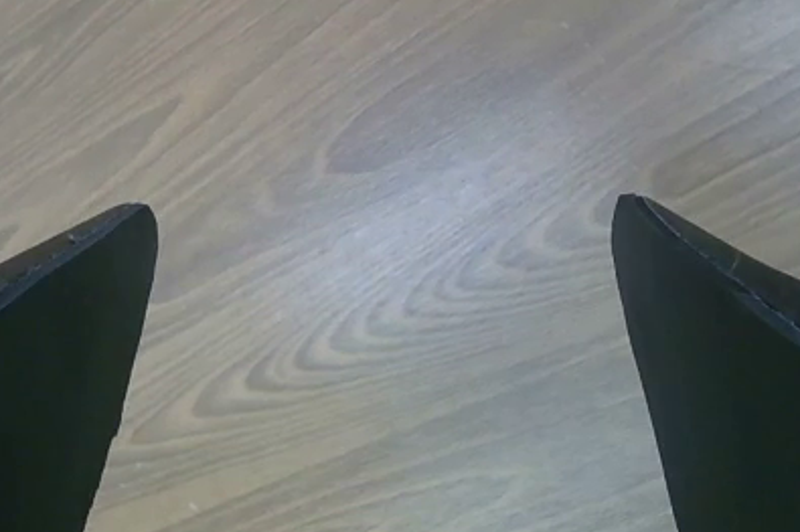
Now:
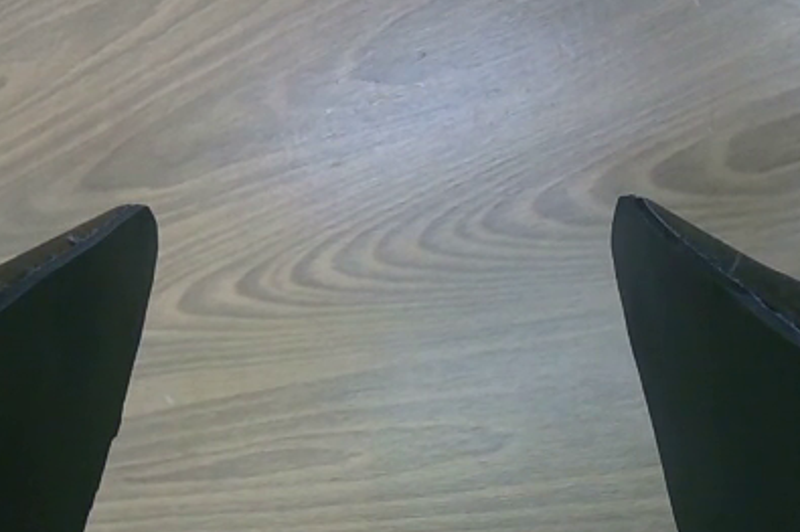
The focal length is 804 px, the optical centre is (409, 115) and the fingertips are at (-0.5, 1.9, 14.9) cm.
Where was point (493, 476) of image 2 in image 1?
[502, 523]
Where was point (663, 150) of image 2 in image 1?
[599, 191]
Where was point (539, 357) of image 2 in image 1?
[525, 398]
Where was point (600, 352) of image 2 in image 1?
[578, 384]
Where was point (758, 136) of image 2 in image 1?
[674, 166]
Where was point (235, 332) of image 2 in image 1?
[249, 427]
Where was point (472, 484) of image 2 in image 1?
out of view
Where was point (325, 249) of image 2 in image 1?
[321, 332]
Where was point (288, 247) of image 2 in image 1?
[289, 336]
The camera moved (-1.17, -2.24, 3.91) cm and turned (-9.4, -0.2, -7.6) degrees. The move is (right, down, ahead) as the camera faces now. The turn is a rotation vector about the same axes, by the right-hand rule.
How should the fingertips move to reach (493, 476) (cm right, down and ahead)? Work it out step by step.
In image 1: (502, 523)
Lens distortion: small
Corrected for the turn = (502, 523) rotated by (9.4, 0.2, 7.6) degrees = (456, 377)
Shift in y = 377 - 476 = -99 px
Pixels from centre = 377 - 115 = 262 px
Depth = (focal length * move down - pixels from centre * move ahead) / shift = (804 * (-2.24) - 262 * 3.91) / (-99) = (-1800.96 - 1024.42) / (-99) = -2825.38 / (-99) = 28.5 cm
Right of the camera = (x - centre x) * depth / focal length = (493 - 409) * 28.5 / 804 = 3.0 cm
Down from the camera = (y - centre y) * depth / focal length = (476 - 115) * 28.5 / 804 = 12.8 cm
From the fingertips = (right, down, depth) - fingertips = (3.0, 12.8, 28.5) - (-0.5, 1.9, 14.9) = (3.5, 10.9, 13.6) cm
Between the fingers? no
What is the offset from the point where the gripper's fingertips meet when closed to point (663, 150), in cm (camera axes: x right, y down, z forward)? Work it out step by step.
In image 1: (599, 191)
Lens distortion: small
Corrected for the turn = (599, 191) rotated by (9.4, 0.2, 7.6) degrees = (598, 84)
Shift in y = 84 - 150 = -66 px
Pixels from centre = 84 - 115 = -31 px
Depth = (focal length * move down - pixels from centre * move ahead) / shift = (804 * (-2.24) - (-31) * 3.91) / (-66) = (-1800.96 - (-121.21)) / (-66) = -1679.75 / (-66) = 25.5 cm
Right of the camera = (x - centre x) * depth / focal length = (663 - 409) * 25.5 / 804 = 8.1 cm
Down from the camera = (y - centre y) * depth / focal length = (150 - 115) * 25.5 / 804 = 1.1 cm
From the fingertips = (right, down, depth) - fingertips = (8.1, 1.1, 25.5) - (-0.5, 1.9, 14.9) = (8.6, -0.8, 10.6) cm
Between the fingers? no
